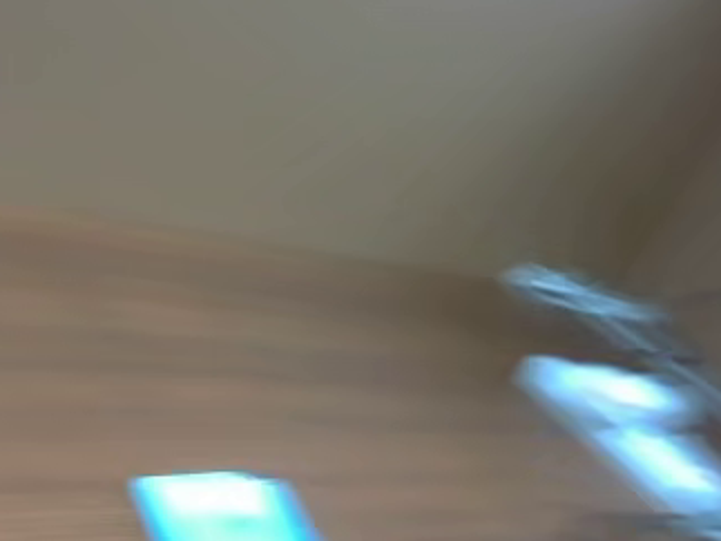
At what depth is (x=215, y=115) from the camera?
2.126ft

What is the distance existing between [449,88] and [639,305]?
0.487m

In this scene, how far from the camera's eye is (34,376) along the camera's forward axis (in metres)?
0.396

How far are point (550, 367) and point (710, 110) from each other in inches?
19.69

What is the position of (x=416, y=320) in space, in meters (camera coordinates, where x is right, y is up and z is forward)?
(0.054, -0.052, 0.748)

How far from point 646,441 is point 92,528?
496 mm

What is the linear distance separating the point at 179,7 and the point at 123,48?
5.5 cm

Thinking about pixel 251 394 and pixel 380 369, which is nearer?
pixel 251 394

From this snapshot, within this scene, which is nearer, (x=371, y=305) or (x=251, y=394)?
(x=251, y=394)

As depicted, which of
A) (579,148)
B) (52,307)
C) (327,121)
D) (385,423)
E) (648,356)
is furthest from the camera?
(648,356)

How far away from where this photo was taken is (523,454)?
0.589 m

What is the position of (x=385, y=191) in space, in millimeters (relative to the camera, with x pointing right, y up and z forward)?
(23, 84, 802)

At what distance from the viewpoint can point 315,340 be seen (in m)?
0.604

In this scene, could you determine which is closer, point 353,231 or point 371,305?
point 371,305

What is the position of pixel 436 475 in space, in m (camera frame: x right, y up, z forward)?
(0.051, -0.141, 0.502)

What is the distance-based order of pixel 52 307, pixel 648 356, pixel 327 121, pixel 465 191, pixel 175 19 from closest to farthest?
pixel 52 307, pixel 175 19, pixel 327 121, pixel 465 191, pixel 648 356

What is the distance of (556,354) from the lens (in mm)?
846

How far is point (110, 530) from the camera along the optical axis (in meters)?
0.322

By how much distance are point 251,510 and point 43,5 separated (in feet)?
1.318

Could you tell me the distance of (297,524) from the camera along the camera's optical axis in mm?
389

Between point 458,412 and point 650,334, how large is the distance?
55.4 cm

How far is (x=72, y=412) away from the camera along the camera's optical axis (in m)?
0.384

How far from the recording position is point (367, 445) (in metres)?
0.493
